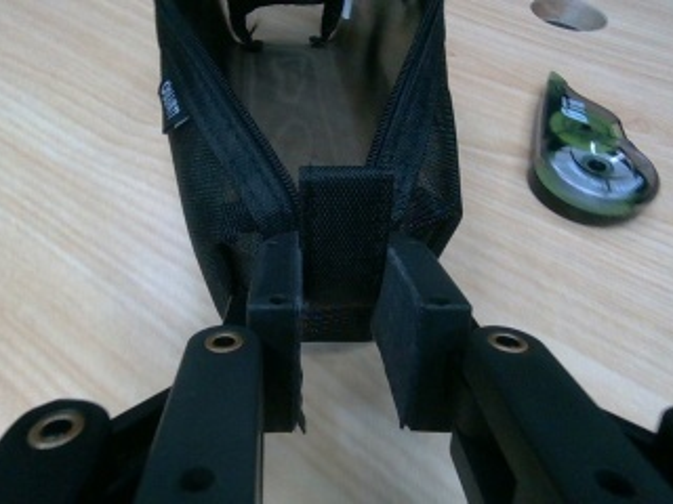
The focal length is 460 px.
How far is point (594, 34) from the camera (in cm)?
29.6
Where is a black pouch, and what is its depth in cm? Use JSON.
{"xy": [312, 129], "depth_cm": 22.1}
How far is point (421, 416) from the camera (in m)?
0.08
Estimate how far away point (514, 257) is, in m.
0.18
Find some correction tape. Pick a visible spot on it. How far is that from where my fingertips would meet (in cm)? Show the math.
Where the fingertips would meet: pixel (329, 278), depth: about 11.2 cm
Correction tape: pixel (594, 173), depth: about 19.2 cm
Ahead = object depth - fingertip depth = 19.2 - 11.2 = 8.0 cm
Right of the fingertips: about 11.8 cm
Down from the fingertips: about -4.0 cm
Straight-line distance = sqrt(ahead^2 + right^2 + down^2) = sqrt(8.0^2 + 11.8^2 + (-4.0)^2) = 14.8 cm
